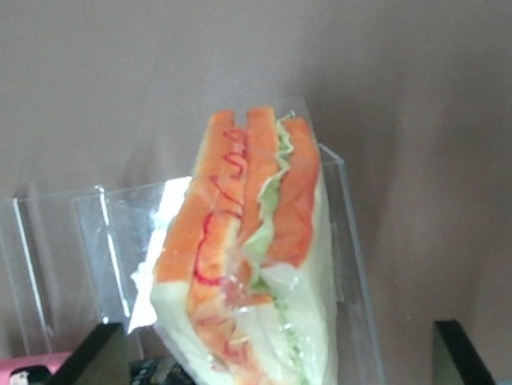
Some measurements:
Gripper-view vertical move to the sandwich at x=243, y=256: up
the sandwich at x=243, y=256 along-axis offset from the fingertips: 1 centimetre
the sandwich at x=243, y=256 side relative to gripper (left/right): left
